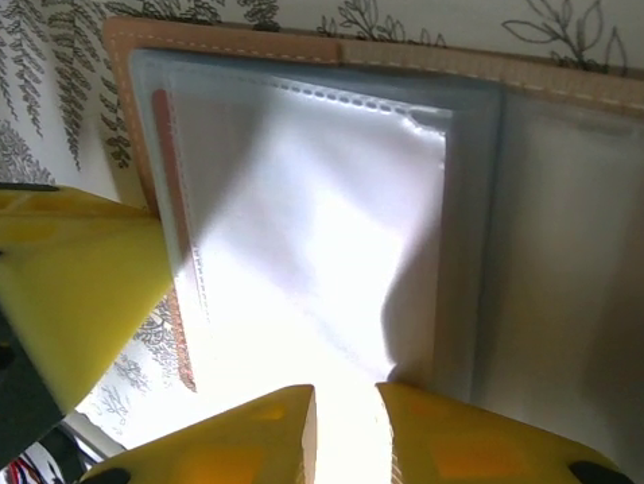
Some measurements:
Ignoring left-right and up-down, how far ahead of the fingers along the gripper's pointing direction is the cards @ x=178, y=243 in mm? Digits only.
36
how far up or down should you move the gripper, in its own frame, to line up on the cards @ x=178, y=243 in mm? Digits only. Use signs: + is down.
-14
Must the end effector translate rightward to align with the cards @ x=178, y=243?
no
